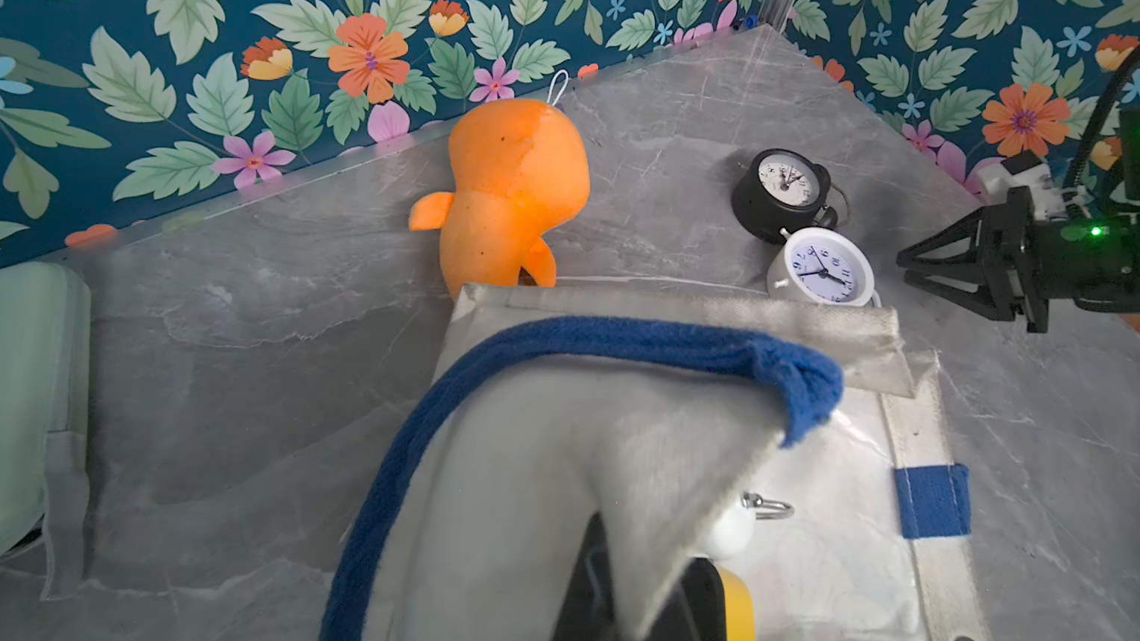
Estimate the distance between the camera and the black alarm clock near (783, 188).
0.491m
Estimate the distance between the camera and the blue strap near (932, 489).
0.323m
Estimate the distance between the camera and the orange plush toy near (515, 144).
0.402m
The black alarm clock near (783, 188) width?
0.101m
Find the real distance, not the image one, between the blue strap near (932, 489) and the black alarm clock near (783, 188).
0.267m
